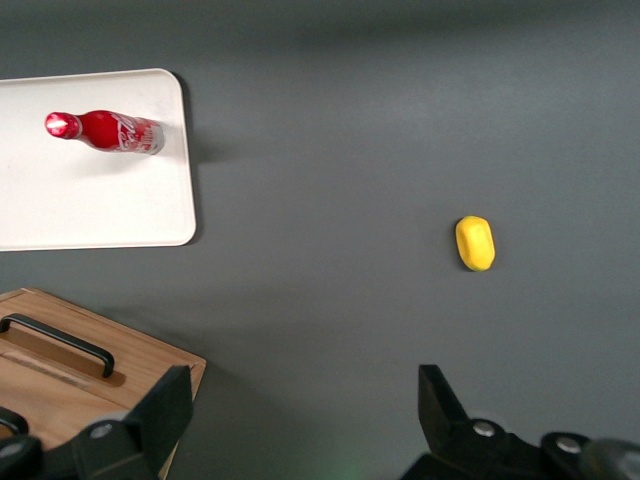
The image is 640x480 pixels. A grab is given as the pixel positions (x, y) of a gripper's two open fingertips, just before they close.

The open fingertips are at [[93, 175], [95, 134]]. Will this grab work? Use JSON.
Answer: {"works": false, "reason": "finger_hits_object"}

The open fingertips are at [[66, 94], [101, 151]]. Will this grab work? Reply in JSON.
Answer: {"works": true}

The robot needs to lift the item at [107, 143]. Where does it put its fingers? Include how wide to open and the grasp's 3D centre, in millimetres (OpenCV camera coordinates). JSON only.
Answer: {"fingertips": [[85, 150], [86, 107]], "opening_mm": 48, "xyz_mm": [-276, -129, 441]}

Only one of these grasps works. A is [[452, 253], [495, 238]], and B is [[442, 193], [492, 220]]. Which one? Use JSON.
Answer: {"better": "A", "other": "slips"}

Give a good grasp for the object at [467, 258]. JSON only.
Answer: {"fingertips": [[450, 246], [495, 237]]}

